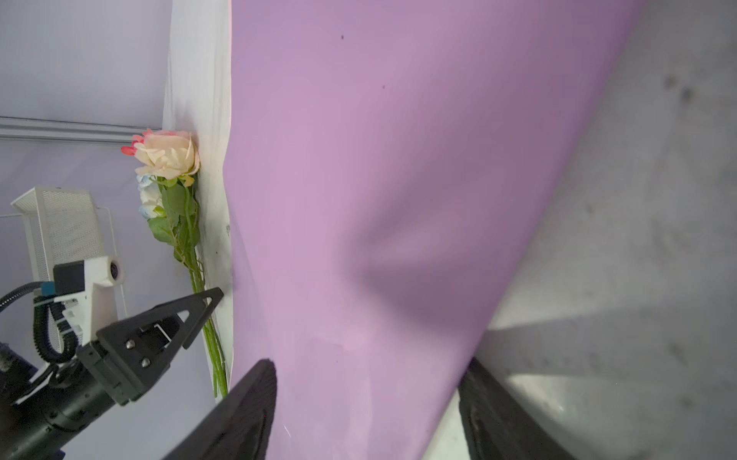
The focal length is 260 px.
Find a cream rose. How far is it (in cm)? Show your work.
Location: (165, 150)
Opposite edges: (159, 176), (161, 131)
Apparent size = sqrt((161 - 159)**2 + (176 - 131)**2) = 45 px
Real size ~ 5.5 cm
Depth = focal length * real size / apparent size = 260 * 5.5 / 45 = 31.8 cm
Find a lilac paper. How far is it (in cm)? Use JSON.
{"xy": [410, 110], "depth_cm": 8.6}
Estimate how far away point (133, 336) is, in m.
0.237
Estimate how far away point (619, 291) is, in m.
0.063
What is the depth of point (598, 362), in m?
0.068
